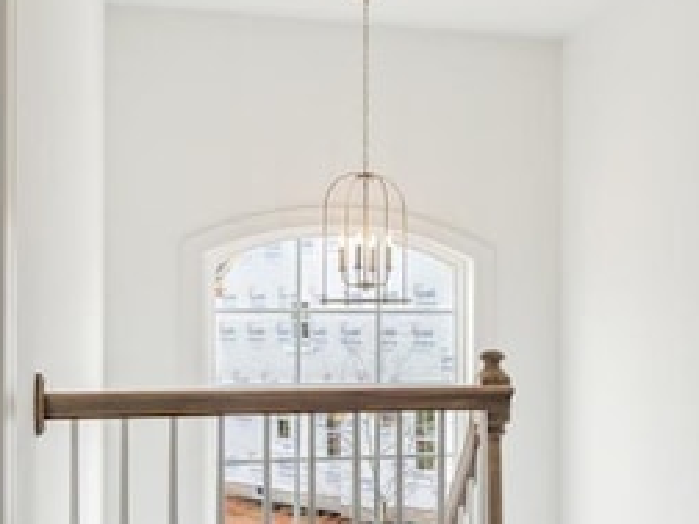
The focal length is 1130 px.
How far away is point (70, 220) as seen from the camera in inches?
141

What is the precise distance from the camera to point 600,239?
16.4ft

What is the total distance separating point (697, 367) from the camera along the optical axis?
3922mm

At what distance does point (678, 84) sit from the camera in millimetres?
4183

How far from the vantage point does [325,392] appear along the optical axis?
2.52 meters

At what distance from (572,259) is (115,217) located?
2085mm

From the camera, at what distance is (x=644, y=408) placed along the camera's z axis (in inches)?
174

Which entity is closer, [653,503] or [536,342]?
[653,503]

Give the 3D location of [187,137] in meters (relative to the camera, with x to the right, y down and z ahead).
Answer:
(-0.70, -0.55, 5.26)

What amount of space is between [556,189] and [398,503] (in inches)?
125

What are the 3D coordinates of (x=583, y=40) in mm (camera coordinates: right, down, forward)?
(1099, -1040, 5231)

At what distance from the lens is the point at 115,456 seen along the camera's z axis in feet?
16.2

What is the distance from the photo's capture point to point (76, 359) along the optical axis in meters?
3.75

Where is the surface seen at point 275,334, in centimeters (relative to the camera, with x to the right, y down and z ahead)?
(-33, 34, 544)

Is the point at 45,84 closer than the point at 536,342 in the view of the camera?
Yes

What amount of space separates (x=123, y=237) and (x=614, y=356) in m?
2.21

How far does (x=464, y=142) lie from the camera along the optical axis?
5454mm

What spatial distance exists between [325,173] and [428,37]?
826 millimetres

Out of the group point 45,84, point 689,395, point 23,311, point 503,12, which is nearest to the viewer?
point 23,311

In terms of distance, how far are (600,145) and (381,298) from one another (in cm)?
128

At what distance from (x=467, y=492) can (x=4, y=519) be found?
55.7 inches

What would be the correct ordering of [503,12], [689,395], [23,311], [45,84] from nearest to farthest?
1. [23,311]
2. [45,84]
3. [689,395]
4. [503,12]
